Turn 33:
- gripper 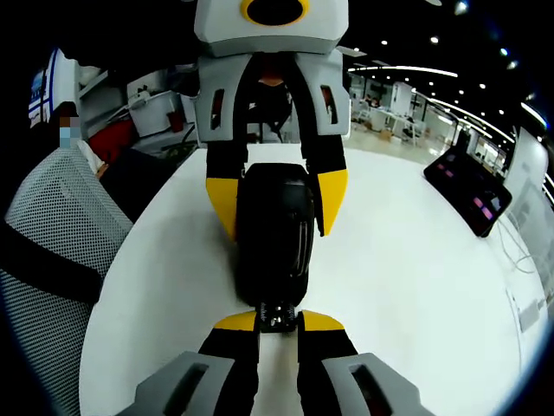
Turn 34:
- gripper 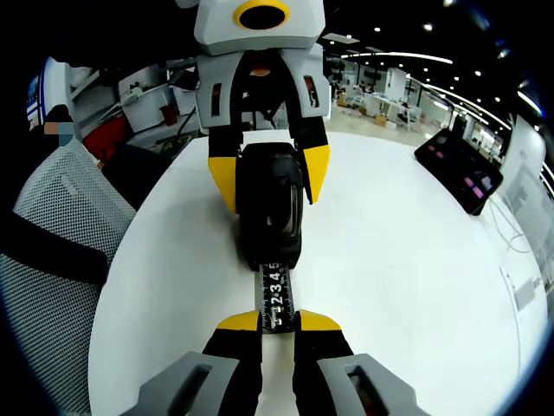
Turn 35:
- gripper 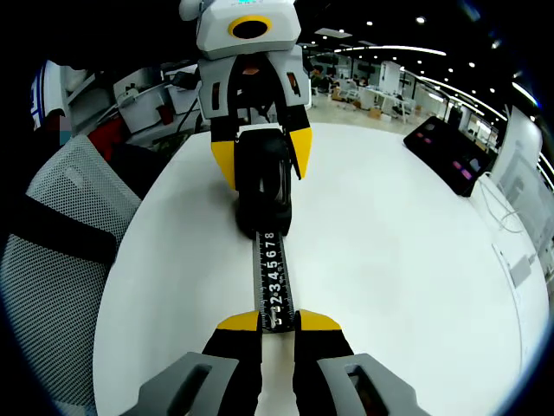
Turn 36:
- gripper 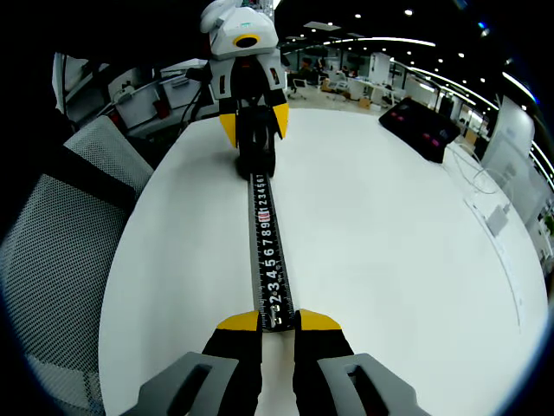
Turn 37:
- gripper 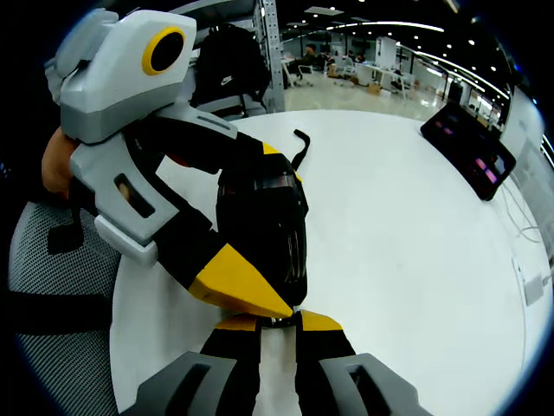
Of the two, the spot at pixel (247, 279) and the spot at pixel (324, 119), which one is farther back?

The spot at pixel (324, 119)

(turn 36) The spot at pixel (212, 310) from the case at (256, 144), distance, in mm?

184 mm

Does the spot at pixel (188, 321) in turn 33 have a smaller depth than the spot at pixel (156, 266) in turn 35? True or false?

True

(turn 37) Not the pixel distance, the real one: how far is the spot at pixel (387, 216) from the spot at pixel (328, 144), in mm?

152 mm

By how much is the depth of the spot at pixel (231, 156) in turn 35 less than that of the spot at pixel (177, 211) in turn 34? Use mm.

67 mm

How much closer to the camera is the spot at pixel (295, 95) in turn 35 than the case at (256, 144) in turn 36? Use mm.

78 mm

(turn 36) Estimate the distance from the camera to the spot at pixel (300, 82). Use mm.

3194 mm

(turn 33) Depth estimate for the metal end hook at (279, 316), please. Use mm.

113 mm

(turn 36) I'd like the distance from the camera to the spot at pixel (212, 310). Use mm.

129 mm

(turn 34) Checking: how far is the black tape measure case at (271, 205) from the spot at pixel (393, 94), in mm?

5334 mm

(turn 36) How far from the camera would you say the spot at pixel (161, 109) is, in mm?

842 mm

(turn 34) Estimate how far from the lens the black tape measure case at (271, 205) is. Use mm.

116 mm

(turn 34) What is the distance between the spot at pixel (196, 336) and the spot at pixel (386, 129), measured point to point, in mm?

3754 mm

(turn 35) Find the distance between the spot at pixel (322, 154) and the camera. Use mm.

301 mm

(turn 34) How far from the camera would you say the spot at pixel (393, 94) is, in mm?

3170 mm

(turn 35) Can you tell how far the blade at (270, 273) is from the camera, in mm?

139 mm

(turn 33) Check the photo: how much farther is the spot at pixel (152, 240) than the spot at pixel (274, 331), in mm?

73 mm

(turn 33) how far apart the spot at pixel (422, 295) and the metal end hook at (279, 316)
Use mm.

147 mm

